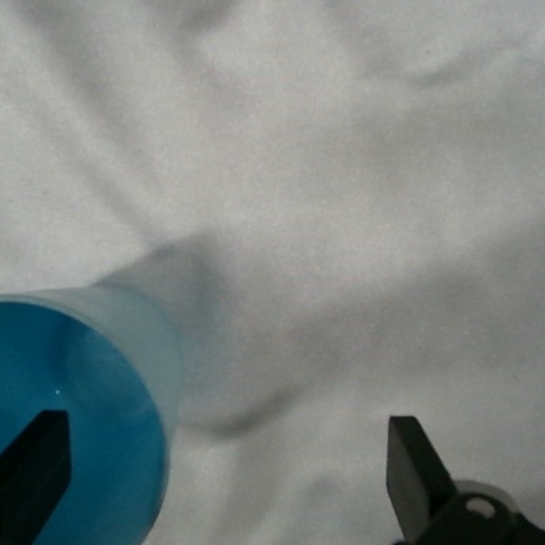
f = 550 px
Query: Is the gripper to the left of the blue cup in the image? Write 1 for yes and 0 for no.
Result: 0
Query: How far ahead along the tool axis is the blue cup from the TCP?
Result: It's 45 millimeters.
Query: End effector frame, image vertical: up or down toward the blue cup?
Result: Move the hand up.
